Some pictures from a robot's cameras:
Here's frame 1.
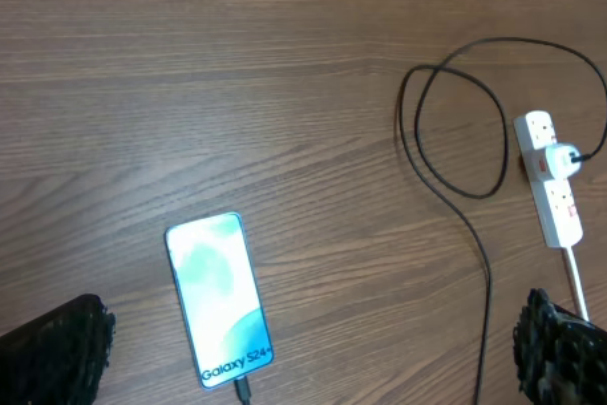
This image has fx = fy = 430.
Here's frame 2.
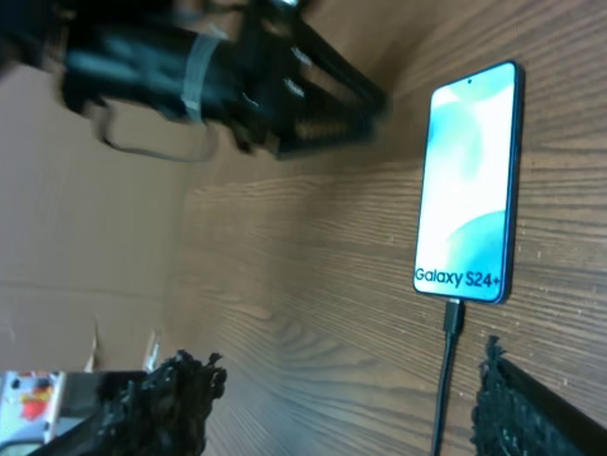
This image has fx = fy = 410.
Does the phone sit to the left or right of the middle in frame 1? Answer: left
